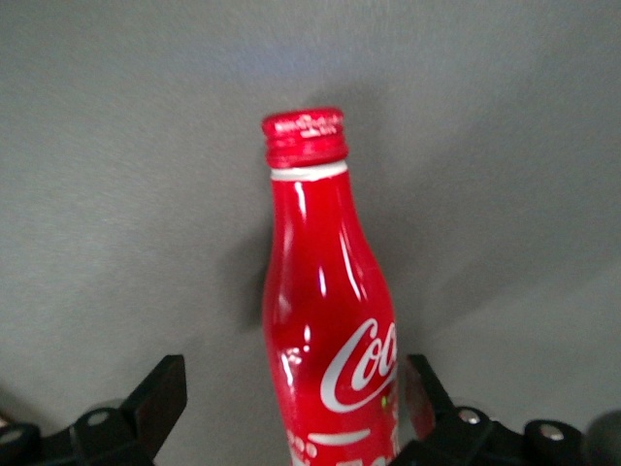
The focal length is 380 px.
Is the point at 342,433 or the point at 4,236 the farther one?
the point at 4,236

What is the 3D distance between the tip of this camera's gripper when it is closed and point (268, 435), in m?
0.062

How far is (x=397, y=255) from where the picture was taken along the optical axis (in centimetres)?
16.4

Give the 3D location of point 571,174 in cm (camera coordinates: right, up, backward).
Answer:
(10.8, 2.5, -15.6)

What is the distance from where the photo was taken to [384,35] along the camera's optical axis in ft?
0.457

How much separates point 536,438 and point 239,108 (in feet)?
0.457

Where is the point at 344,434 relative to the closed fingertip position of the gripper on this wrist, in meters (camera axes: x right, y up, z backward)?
(0.021, -0.020, 0.020)

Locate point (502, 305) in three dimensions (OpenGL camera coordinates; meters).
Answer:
(0.087, -0.033, -0.173)

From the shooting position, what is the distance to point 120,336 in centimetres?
17.2

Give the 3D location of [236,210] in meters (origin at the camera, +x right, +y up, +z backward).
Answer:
(-0.033, 0.010, -0.157)

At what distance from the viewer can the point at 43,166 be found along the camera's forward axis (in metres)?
0.149

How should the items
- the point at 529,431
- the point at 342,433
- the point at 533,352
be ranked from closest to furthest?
the point at 529,431
the point at 342,433
the point at 533,352

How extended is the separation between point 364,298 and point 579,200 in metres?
0.108

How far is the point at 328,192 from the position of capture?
126 millimetres

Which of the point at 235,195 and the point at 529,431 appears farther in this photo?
the point at 235,195

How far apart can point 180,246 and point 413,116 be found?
0.363ft

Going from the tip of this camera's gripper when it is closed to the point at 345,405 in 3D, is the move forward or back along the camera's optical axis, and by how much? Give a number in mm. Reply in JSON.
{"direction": "back", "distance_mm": 23}

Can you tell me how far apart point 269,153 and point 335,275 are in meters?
0.048

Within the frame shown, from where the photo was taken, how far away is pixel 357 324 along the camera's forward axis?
0.418ft

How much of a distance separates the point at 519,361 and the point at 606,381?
0.048 metres

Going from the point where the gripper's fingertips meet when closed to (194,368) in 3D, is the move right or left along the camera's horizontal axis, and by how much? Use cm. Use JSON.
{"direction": "left", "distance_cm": 4.8}

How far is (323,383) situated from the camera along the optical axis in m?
0.129

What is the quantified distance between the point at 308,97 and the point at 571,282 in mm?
144

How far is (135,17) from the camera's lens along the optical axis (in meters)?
0.136

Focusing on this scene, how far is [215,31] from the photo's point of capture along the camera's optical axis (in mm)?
137

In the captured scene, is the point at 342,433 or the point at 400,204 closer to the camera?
the point at 342,433

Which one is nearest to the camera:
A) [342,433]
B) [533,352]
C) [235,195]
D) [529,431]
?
[529,431]
